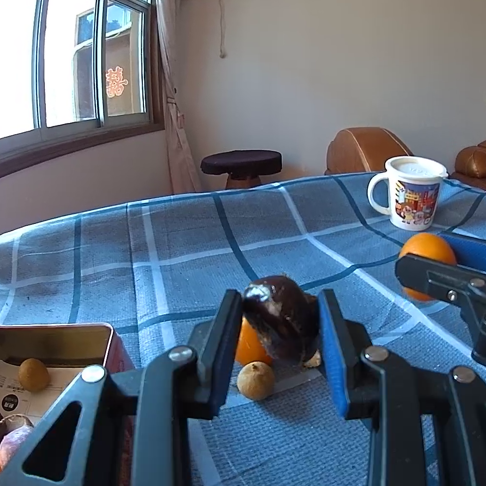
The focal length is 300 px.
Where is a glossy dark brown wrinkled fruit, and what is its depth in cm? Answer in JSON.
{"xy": [283, 314], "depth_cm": 10.7}
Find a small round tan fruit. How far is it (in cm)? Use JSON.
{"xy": [256, 377], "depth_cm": 17.0}
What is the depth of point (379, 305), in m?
0.263
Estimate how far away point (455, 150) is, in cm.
229.7
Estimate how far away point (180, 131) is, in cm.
221.6
